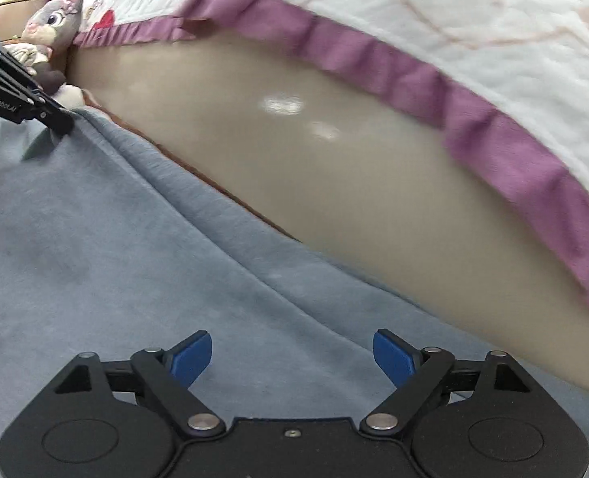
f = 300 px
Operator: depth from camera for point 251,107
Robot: 31.3 centimeters
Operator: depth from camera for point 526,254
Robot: 18.7 centimeters
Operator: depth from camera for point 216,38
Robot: 31.0 centimeters
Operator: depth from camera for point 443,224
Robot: 22.8 centimeters
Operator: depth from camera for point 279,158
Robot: 31.1 centimeters
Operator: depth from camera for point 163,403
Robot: 5.8 centimeters
